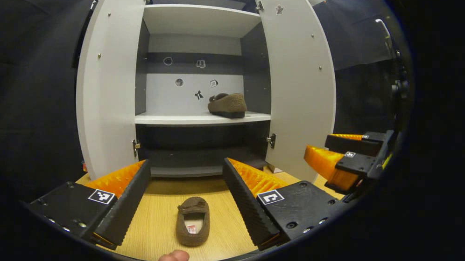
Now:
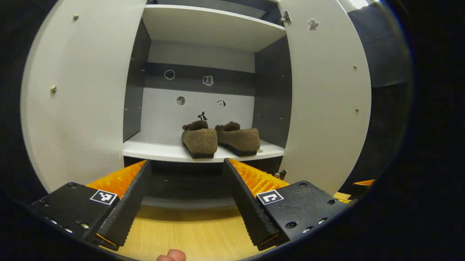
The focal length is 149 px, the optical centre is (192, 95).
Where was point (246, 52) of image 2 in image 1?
[232, 38]
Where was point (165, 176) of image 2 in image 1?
[171, 155]
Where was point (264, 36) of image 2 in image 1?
[245, 23]
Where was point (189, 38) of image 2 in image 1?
[182, 30]
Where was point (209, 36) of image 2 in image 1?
[199, 26]
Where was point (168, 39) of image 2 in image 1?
[164, 32]
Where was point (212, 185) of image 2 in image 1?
[217, 158]
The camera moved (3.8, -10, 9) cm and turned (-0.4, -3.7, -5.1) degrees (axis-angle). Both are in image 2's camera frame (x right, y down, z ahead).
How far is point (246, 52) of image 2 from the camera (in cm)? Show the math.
In image 1: (232, 38)
Lens distortion: too large to triangulate
Estimated depth ≈ 61.4 cm
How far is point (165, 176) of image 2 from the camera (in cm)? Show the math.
In image 1: (171, 155)
Lens distortion: too large to triangulate
Estimated depth ≈ 56.2 cm
